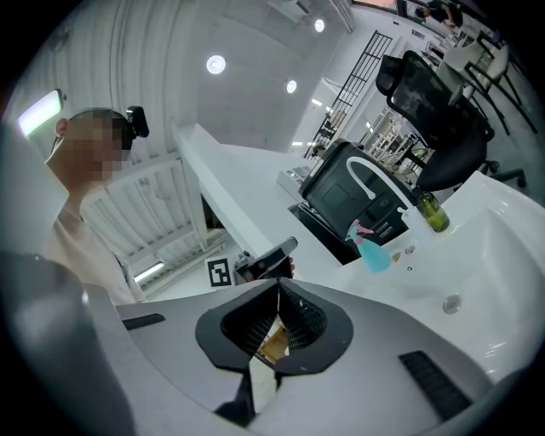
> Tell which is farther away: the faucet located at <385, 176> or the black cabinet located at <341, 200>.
black cabinet
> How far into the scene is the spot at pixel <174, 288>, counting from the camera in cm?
271.5
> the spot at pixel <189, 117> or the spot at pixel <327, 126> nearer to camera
spot at pixel <189, 117>
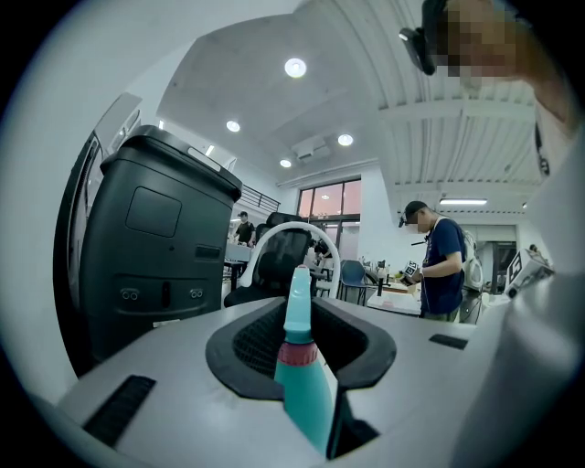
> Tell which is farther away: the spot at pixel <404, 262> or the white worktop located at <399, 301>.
spot at pixel <404, 262>
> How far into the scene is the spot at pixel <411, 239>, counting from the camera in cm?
352.8
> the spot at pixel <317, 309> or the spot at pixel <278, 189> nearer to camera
spot at pixel <317, 309>
